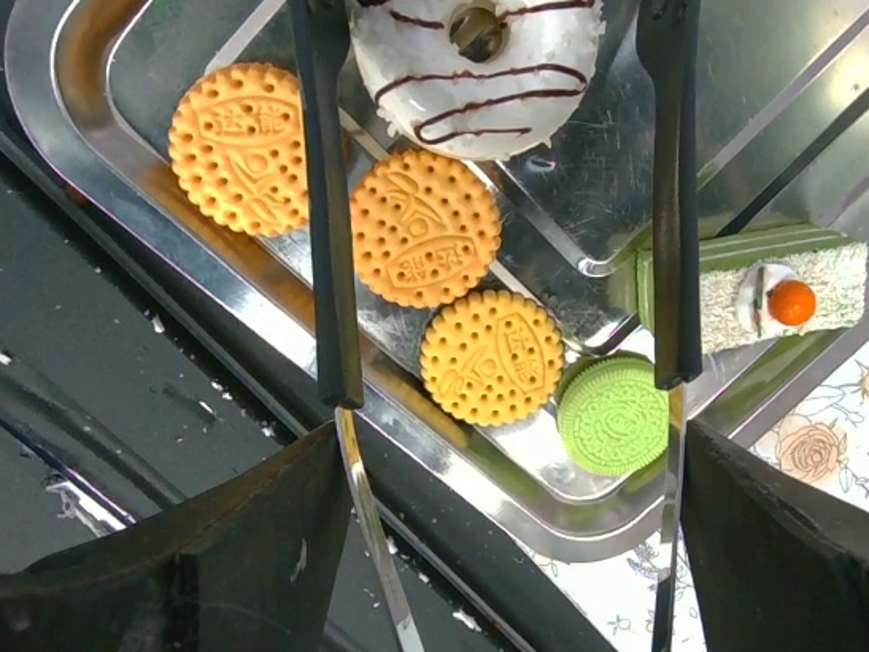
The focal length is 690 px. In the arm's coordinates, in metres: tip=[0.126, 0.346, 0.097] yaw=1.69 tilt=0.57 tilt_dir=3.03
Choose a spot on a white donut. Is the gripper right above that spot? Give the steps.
White donut: at (474, 112)
Going straight down, the gripper lands at: (481, 329)
Offset right in the image ≈ -0.002 m
Offset up in the image ≈ 0.068 m
Image right, in the arm's axes = (cos(yaw), sin(yaw)) = (cos(1.69), sin(1.69)) = (-0.119, 0.993)
Image up, in the arm's axes = (-sin(yaw), cos(yaw)) = (-0.993, -0.119)
Move = offset right · image right + offset up · image up = -0.002 · (-0.119, 0.993) + 0.068 · (-0.993, -0.119) = (-0.067, -0.010) m
Target = tip + move = (0.126, 0.346) + (-0.067, -0.010) = (0.059, 0.336) m
Distance to move = √((-0.067)² + (-0.010)²) = 0.068 m
Lined up (within 0.02 m)? 0.068 ≥ 0.02, so no
